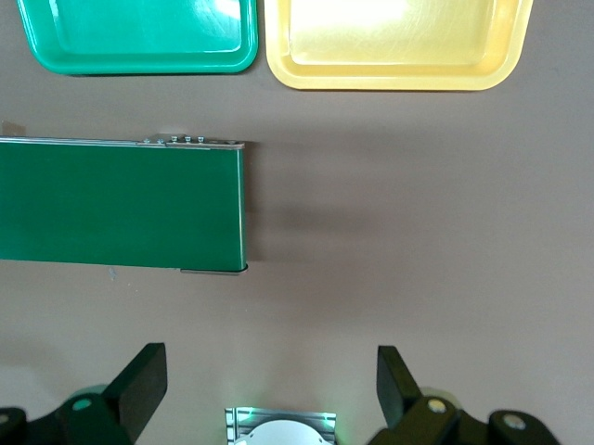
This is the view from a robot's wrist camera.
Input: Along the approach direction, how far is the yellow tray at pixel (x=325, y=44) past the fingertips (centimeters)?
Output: 26.1 centimeters.
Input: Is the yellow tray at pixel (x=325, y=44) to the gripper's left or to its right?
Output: Right.
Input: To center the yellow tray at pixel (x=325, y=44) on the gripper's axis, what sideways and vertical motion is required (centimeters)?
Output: Right: 4.2 centimeters, up: 23.1 centimeters.
